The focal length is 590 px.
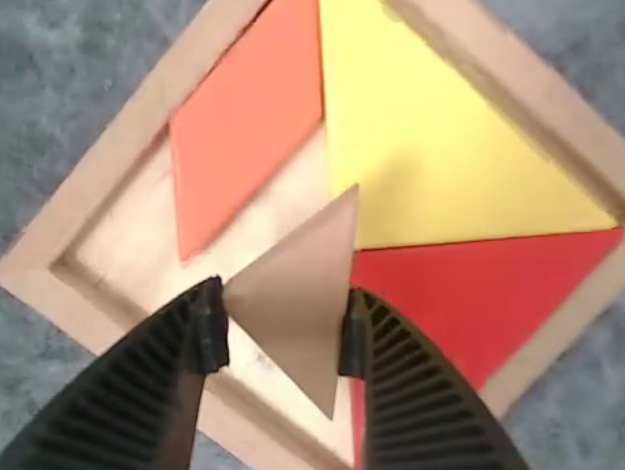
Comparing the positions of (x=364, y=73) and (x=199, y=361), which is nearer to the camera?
(x=199, y=361)

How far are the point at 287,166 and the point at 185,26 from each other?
0.132ft

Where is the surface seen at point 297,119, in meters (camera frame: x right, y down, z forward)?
(-0.003, -0.026, 0.134)

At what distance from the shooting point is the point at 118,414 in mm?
89

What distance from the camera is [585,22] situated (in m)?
0.14

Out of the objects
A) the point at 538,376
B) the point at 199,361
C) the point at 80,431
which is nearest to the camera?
the point at 80,431

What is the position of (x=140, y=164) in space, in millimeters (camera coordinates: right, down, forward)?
(-41, -17, 137)

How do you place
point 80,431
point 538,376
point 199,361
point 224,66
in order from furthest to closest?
point 538,376, point 224,66, point 199,361, point 80,431

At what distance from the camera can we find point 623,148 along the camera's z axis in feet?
0.47

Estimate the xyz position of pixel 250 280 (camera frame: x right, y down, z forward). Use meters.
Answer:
(-0.012, 0.009, 0.117)

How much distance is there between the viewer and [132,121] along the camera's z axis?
0.431ft

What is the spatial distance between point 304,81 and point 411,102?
0.03 m

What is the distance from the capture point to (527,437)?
0.17m

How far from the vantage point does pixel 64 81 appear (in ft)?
0.45

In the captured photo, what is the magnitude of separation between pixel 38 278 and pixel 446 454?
0.333ft

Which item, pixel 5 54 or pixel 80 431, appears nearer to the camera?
pixel 80 431

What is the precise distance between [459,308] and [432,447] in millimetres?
67

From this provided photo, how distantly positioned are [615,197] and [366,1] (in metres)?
0.08

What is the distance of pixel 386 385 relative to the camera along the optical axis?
0.10 metres

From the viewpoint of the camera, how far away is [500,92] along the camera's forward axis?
0.14 metres

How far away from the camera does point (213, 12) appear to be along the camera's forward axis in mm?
128

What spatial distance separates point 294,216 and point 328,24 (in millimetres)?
45
